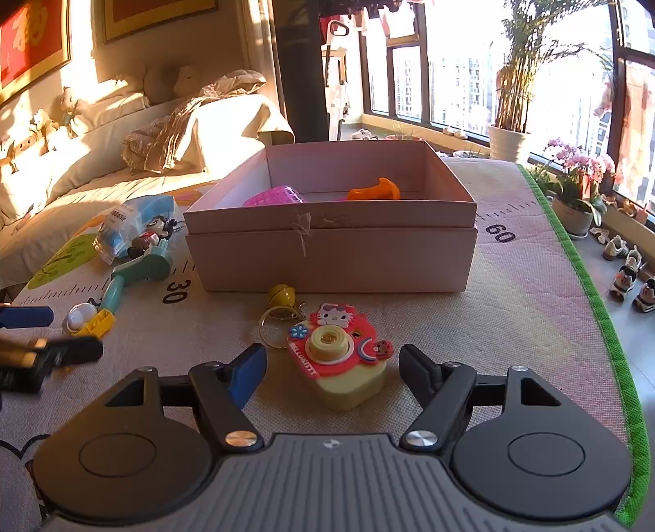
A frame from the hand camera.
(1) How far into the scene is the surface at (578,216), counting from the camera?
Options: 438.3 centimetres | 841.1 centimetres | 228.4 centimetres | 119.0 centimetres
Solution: 119.0 centimetres
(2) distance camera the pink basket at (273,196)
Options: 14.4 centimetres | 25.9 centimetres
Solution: 25.9 centimetres
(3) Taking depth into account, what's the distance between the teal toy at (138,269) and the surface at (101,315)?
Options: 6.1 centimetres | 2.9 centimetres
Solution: 6.1 centimetres
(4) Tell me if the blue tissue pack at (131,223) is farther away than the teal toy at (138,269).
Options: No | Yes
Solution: Yes
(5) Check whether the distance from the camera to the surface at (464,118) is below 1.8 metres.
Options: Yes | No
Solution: No
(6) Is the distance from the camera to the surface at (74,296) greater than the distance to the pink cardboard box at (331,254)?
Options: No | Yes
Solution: Yes
